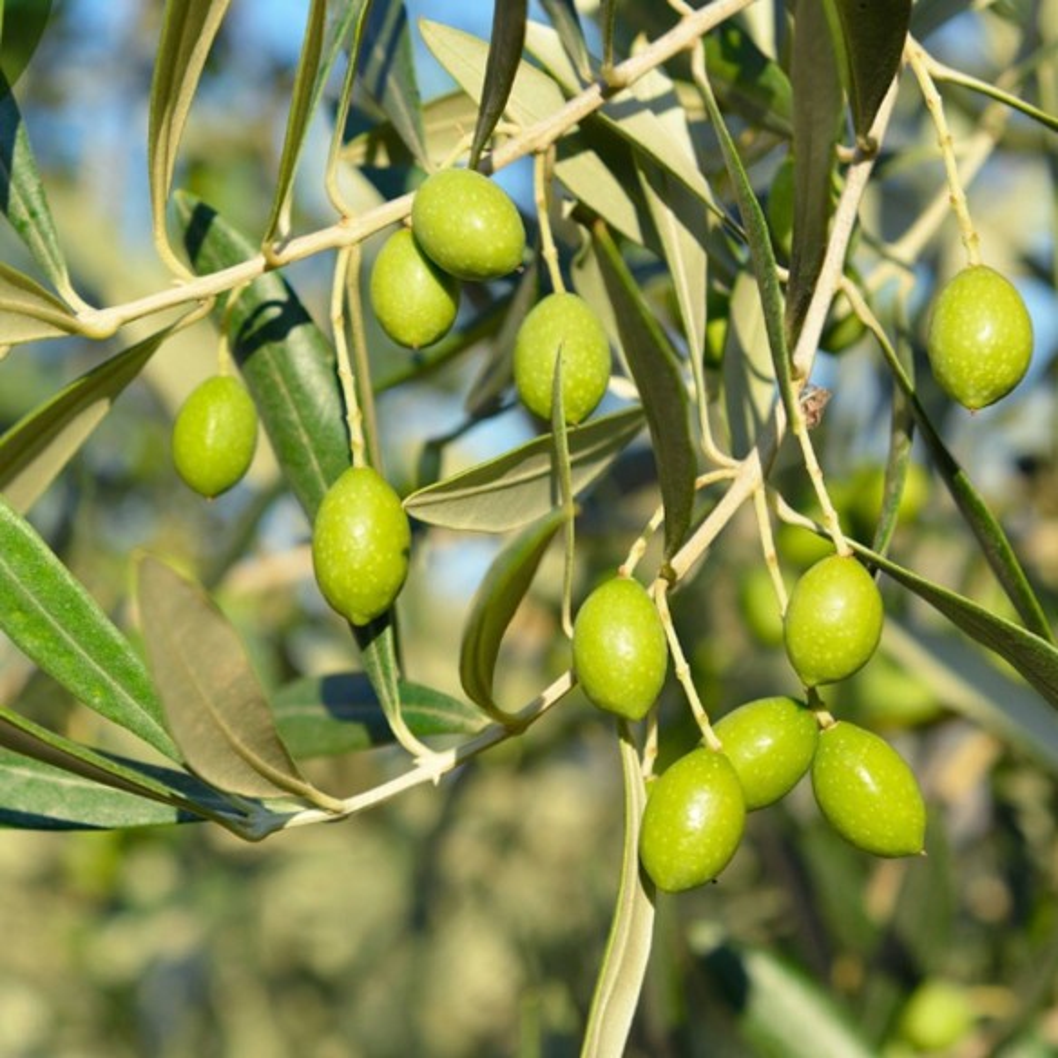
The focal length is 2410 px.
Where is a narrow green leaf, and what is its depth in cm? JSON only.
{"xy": [758, 252], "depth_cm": 32.6}
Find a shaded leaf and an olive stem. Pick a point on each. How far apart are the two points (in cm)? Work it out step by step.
Shaded leaf: at (654, 390), depth: about 33.0 cm
Olive stem: at (944, 149), depth: about 34.9 cm
Difference across the image: about 5.6 cm
Depth difference = 34.9 - 33.0 = 1.9 cm
Straight-line distance = sqrt(difference across the image^2 + depth difference^2) = sqrt(5.6^2 + 1.9^2) = 5.9 cm
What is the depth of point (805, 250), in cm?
34.0
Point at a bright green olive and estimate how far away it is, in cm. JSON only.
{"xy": [361, 546], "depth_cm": 34.7}
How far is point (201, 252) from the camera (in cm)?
39.6
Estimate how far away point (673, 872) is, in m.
0.331
